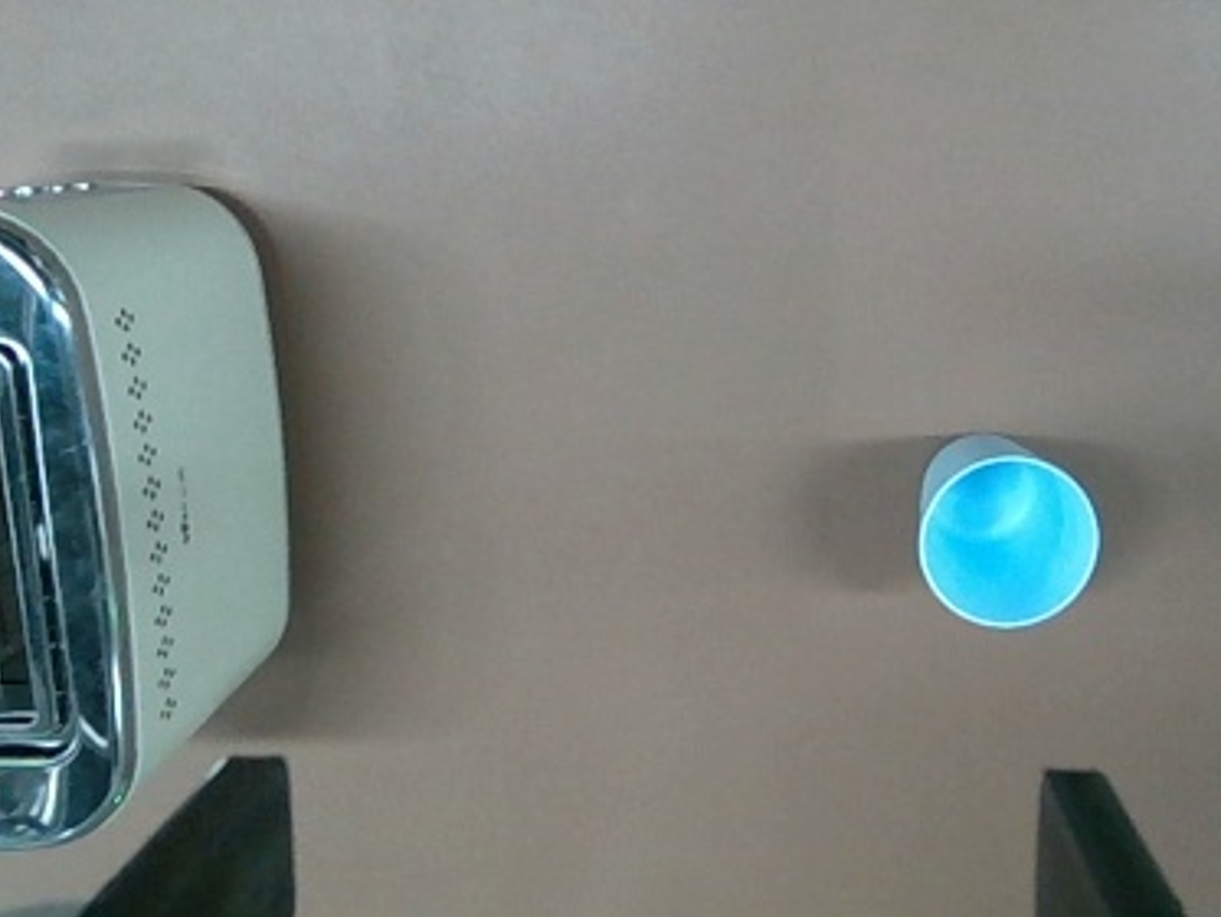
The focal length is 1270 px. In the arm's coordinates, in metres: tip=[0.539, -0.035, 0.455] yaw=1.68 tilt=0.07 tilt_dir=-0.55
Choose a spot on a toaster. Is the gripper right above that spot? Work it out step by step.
Toaster: pixel (40, 352)
Where the gripper would land: (766, 350)
Gap right in the picture ≈ -0.255 m
Gap up in the picture ≈ 0.028 m
Picture right, in the arm's axes = (cos(yaw), sin(yaw)) = (cos(1.68), sin(1.68)) = (-0.109, 0.994)
Picture up, in the arm's axes = (-sin(yaw), cos(yaw)) = (-0.994, -0.109)
Move = gap right * picture right + gap up * picture up = -0.255 * (-0.109, 0.994) + 0.028 * (-0.994, -0.109) = (0.000, -0.257) m
New position = tip + move = (0.539, -0.035) + (0.000, -0.257) = (0.539, -0.292) m
Length of the move = sqrt(0.000^2 + (-0.257)^2) = 0.257 m
Lined up (within 0.02 m)? 0.257 >= 0.02, so no
